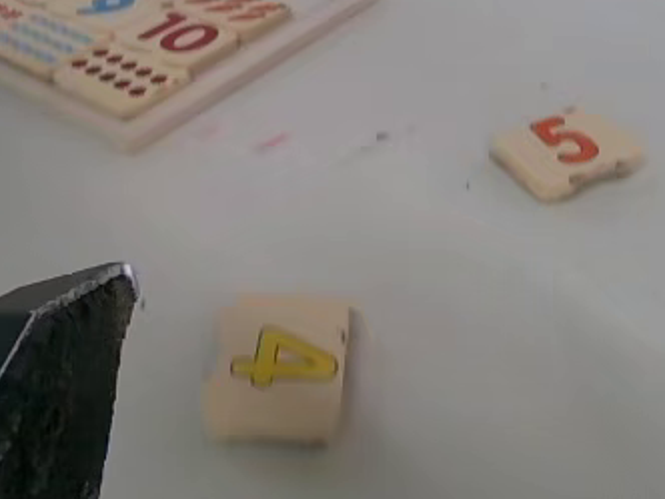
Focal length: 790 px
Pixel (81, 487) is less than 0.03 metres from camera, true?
Nope.
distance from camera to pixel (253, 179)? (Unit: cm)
Roughly 20.7 centimetres.
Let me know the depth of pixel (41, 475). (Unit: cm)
I'd estimate 7.2 centimetres.
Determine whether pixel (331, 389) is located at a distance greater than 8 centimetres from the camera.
Yep.
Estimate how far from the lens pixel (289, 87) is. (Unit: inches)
Depth: 9.5 inches.
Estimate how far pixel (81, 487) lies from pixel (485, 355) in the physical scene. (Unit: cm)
They're about 9.9 centimetres apart.
